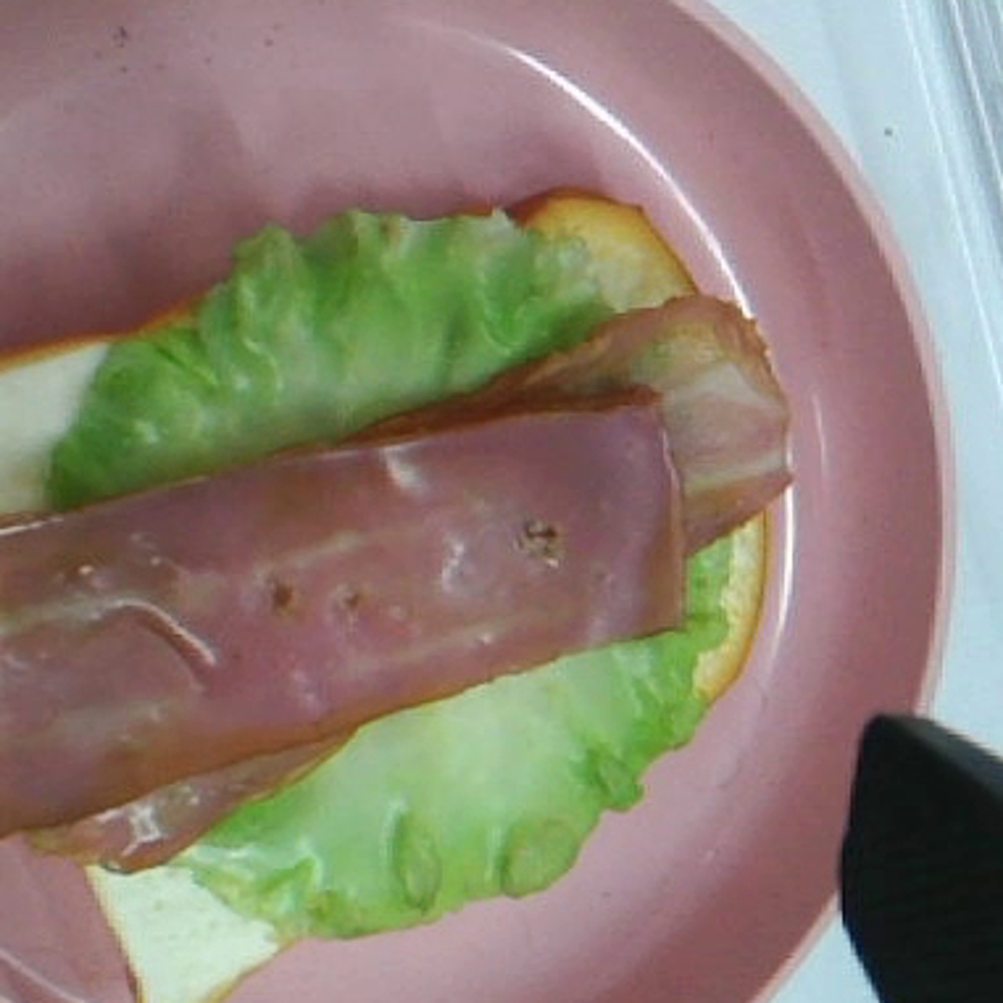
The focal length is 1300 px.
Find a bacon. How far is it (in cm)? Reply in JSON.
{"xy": [59, 664], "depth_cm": 18.3}
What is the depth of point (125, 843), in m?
0.190
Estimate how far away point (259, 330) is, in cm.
19.1
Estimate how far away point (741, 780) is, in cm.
24.8
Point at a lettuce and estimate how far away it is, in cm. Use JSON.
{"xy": [469, 796], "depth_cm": 21.1}
